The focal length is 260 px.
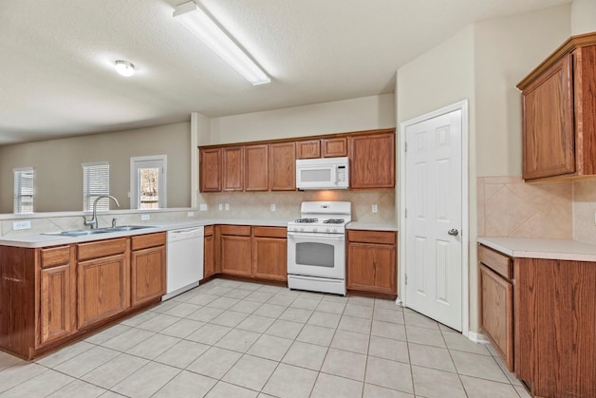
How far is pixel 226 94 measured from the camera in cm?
370

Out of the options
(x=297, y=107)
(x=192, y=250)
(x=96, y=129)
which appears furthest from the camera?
(x=96, y=129)

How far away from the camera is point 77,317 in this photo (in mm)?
2168

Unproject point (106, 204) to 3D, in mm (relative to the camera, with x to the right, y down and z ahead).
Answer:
(-4139, 126, 5522)

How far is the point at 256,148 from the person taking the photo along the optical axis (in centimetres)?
410

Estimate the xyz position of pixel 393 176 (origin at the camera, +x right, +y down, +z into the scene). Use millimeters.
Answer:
(1238, -294, 3349)

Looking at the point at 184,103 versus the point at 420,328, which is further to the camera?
the point at 184,103

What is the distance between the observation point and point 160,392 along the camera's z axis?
159cm

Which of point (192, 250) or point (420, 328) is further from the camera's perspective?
point (192, 250)

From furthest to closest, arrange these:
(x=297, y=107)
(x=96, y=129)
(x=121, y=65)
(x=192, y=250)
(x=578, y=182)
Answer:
(x=96, y=129)
(x=297, y=107)
(x=192, y=250)
(x=121, y=65)
(x=578, y=182)

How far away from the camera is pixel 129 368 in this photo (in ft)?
6.04

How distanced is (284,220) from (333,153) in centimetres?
129

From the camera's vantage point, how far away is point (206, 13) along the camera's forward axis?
2.05 meters

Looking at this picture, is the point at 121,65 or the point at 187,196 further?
the point at 187,196

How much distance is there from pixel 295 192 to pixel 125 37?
277 cm

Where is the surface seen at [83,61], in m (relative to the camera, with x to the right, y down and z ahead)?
(-2.30, -1.48, 2.75)

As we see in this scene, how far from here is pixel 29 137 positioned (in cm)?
593

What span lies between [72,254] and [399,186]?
3.27 meters

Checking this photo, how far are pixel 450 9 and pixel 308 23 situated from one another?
1149 millimetres

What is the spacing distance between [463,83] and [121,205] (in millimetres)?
5997

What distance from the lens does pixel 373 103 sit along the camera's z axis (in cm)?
380

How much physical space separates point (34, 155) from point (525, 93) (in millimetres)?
9367

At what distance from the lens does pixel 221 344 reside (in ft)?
7.05
